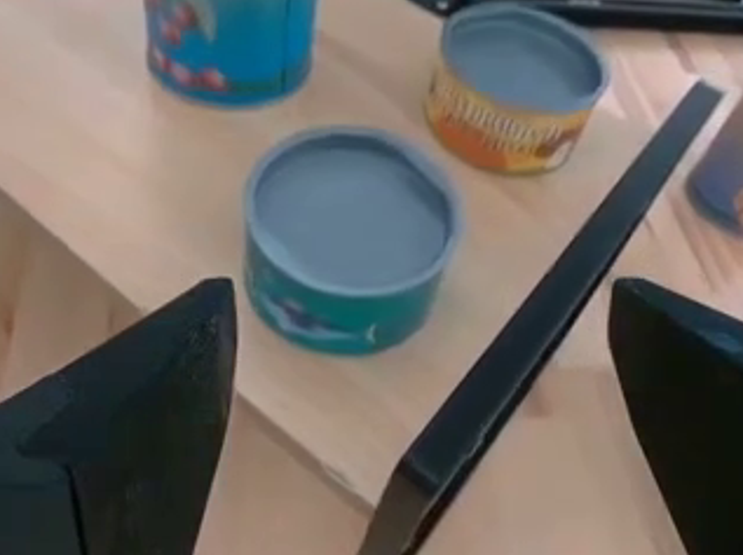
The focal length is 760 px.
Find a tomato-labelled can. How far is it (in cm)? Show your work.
Pixel: (521, 69)
Endpoints: (435, 70), (592, 109)
Span in pixels = sqrt((592 - 435)^2 + (109 - 70)^2) = 162 px
Actual span: about 5.8 cm
Distance = focal length * actual span / span in pixels = 760 * 5.8 / 162 = 27.2 cm
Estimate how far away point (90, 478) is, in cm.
6.0
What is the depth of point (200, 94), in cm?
28.8
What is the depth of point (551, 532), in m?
0.346
